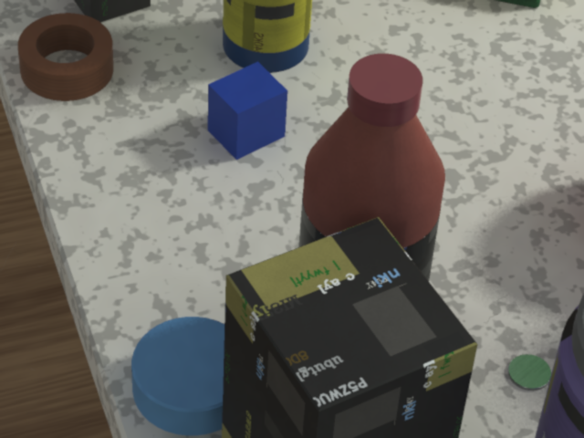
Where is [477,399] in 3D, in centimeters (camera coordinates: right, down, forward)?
(8.8, 8.5, 79.3)

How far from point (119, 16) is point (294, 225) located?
18.9 centimetres

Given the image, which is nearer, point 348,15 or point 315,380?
point 315,380

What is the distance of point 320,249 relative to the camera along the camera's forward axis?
67.8 centimetres

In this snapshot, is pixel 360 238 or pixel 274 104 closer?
pixel 360 238

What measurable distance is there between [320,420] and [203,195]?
266 millimetres

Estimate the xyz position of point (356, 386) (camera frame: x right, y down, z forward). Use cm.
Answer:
(2.4, 6.3, 63.2)

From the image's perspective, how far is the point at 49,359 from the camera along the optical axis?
69.49 inches

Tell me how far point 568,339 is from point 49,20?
1.322 ft

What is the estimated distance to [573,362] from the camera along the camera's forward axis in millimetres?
644

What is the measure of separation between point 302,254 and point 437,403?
0.081m

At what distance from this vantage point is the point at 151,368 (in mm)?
770

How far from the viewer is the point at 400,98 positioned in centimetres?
67.0

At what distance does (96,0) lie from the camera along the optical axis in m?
0.949

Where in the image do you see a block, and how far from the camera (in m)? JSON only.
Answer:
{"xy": [246, 110], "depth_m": 0.871}

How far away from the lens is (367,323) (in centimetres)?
65.3

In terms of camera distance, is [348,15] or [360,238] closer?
[360,238]

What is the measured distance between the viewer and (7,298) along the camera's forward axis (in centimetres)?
181.9
